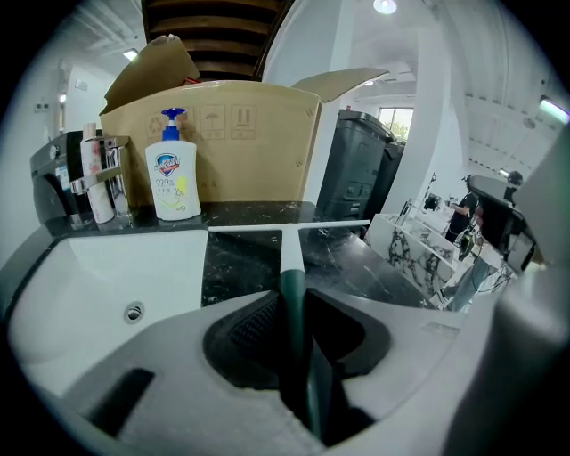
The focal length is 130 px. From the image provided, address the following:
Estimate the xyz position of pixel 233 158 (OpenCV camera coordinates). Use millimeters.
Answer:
(-118, -148, 265)

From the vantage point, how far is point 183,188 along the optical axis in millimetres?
198

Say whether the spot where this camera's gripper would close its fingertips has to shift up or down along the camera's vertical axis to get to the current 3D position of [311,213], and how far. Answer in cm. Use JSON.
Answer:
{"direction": "up", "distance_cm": 8.8}

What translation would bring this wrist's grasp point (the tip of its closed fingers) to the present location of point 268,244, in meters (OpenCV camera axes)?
(-0.039, -0.024, 0.103)

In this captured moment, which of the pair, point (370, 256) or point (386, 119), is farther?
point (386, 119)

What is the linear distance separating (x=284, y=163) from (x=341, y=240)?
224 mm

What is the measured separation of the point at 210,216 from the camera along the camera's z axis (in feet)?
0.831

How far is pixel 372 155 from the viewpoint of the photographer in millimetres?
791

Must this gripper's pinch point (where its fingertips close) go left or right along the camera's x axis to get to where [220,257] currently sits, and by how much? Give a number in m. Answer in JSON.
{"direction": "left", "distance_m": 0.102}

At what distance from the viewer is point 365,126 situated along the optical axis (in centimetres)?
64.5

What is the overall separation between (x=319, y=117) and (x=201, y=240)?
0.633m

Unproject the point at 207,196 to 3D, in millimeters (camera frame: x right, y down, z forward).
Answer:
(-199, -74, 299)

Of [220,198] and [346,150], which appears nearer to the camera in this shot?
[220,198]

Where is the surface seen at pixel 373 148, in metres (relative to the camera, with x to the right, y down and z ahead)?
(0.592, -0.540, 0.761)

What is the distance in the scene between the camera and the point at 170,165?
0.550 ft

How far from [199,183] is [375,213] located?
1.403 meters

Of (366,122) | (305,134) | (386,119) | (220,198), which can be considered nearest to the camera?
(305,134)

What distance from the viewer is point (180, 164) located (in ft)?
0.582

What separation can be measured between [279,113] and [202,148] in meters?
0.172

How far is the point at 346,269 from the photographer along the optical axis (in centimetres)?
16.6

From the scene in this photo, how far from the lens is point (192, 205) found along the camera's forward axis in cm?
22.7

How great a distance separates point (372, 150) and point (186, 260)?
1.108 meters

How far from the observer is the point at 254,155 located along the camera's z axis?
0.903 ft

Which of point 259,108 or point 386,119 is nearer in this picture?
point 259,108

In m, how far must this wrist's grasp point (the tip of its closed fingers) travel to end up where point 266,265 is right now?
0.075

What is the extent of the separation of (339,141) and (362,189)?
15.13 inches

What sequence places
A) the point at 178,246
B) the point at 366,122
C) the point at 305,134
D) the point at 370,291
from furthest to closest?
the point at 366,122 > the point at 305,134 > the point at 178,246 > the point at 370,291
